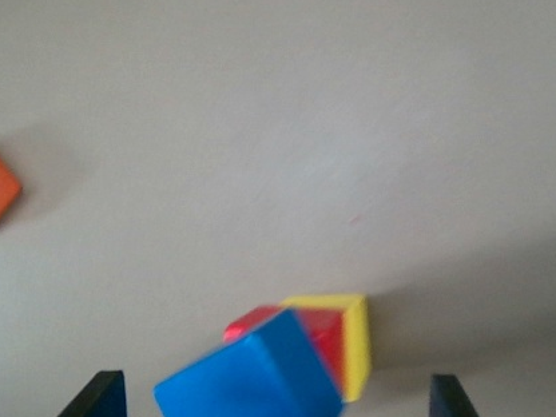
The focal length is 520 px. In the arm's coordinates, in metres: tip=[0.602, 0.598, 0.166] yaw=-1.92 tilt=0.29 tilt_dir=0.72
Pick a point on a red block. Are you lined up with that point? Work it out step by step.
Red block: pixel (324, 324)
Where the gripper would land: (291, 379)
Error right in the picture: about -0.007 m, after correcting for the viewing angle (in raw pixels, the point is right of the landing spot)
Error up in the picture: about 0.002 m
Picture right, in the arm's axes = (cos(yaw), sin(yaw)) = (cos(-1.92), sin(-1.92)) = (-0.342, -0.940)
Picture up, in the arm's axes = (-sin(yaw), cos(yaw)) = (0.940, -0.342)
Move = error right * picture right + error up * picture up = -0.007 * (-0.342, -0.940) + 0.002 * (0.940, -0.342) = (0.004, 0.006) m
Target = tip + move = (0.602, 0.598) + (0.004, 0.006) = (0.606, 0.604) m
Distance to move = sqrt(0.004^2 + 0.006^2) = 0.007 m
Lined up (within 0.02 m)? 0.007 < 0.02, so yes
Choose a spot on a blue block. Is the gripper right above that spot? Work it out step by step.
Blue block: pixel (253, 410)
Where the gripper would land: (291, 379)
Error right in the picture: about -0.011 m
Error up in the picture: about -0.008 m
Picture right, in the arm's axes = (cos(yaw), sin(yaw)) = (cos(-1.92), sin(-1.92)) = (-0.342, -0.940)
Picture up, in the arm's axes = (-sin(yaw), cos(yaw)) = (0.940, -0.342)
Move = error right * picture right + error up * picture up = -0.011 * (-0.342, -0.940) + (-0.008) * (0.940, -0.342) = (-0.004, 0.013) m
Target = tip + move = (0.602, 0.598) + (-0.004, 0.013) = (0.598, 0.611) m
Distance to move = sqrt((-0.004)^2 + 0.013^2) = 0.014 m
Lined up (within 0.02 m)? 0.014 < 0.02, so yes
